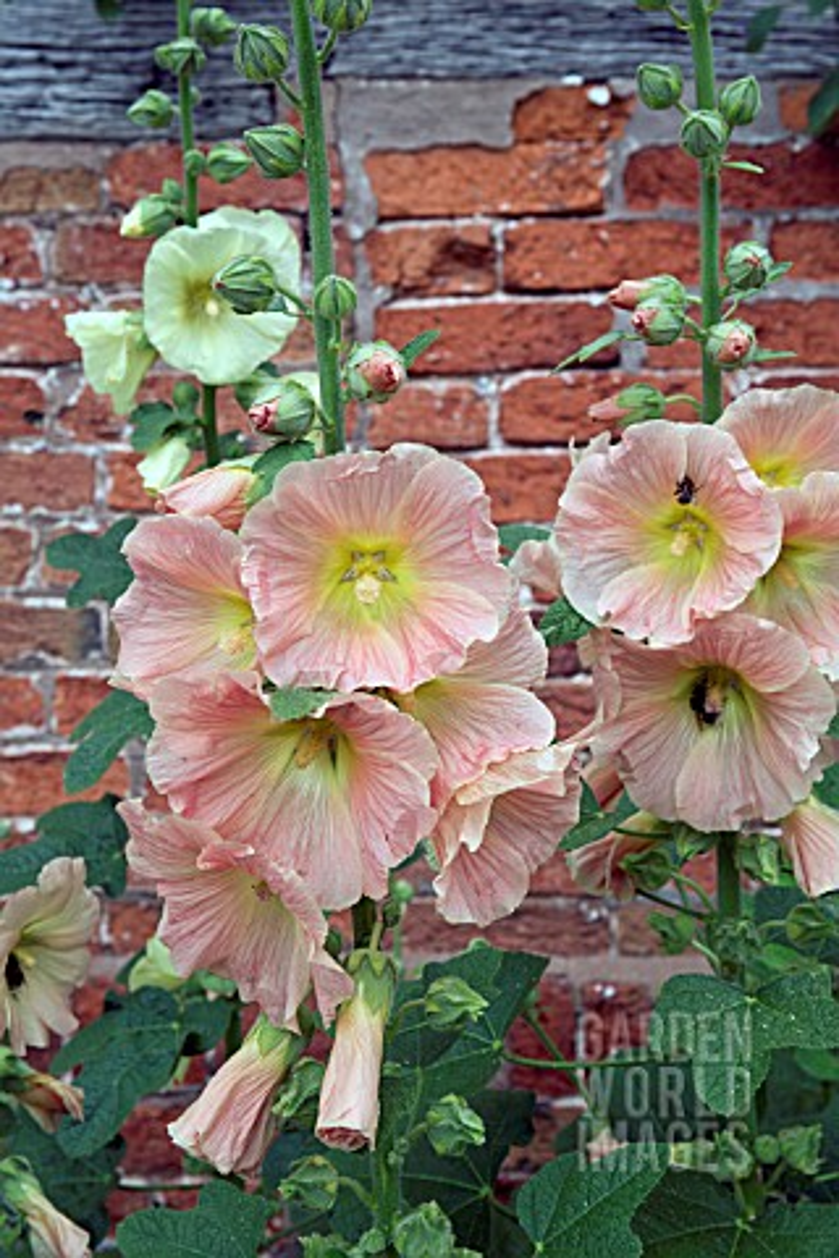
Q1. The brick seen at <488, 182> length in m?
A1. Maybe 0.21 m.

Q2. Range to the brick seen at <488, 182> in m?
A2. Looks like 2.31 m.

